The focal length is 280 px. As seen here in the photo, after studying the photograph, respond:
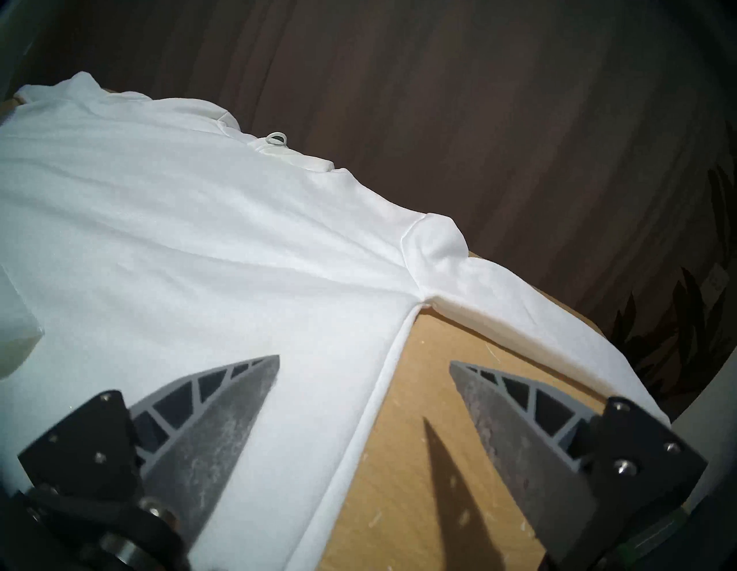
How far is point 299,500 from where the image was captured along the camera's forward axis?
86mm

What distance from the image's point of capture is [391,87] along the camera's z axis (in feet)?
2.84

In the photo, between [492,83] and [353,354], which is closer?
[353,354]

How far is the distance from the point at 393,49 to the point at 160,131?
844 mm

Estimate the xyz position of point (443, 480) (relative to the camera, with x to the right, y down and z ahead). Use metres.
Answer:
(0.035, 0.086, 0.113)

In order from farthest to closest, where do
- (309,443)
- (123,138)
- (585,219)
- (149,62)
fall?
1. (149,62)
2. (585,219)
3. (123,138)
4. (309,443)

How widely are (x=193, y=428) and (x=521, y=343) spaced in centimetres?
23.2

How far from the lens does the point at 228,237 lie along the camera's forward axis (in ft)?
0.61

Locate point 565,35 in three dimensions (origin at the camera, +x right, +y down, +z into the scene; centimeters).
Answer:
(62.5, -77.1, 64.9)

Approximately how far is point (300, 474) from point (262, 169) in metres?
0.32

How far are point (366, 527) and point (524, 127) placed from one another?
41.57 inches

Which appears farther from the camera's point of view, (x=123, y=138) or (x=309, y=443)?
(x=123, y=138)

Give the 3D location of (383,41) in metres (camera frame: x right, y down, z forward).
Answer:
(0.062, -0.780, 0.802)

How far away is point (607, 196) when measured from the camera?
806 mm

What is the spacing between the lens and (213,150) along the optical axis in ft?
1.02

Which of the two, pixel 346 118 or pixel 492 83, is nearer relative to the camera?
pixel 492 83

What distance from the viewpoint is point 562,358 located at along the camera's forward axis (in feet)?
0.72

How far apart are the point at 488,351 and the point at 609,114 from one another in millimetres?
1024

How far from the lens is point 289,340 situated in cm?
13.8

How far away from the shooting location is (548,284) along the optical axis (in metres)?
0.98

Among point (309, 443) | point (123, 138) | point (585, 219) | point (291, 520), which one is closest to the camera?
point (291, 520)

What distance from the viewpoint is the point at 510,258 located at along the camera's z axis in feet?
3.22

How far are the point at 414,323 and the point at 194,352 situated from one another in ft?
0.47
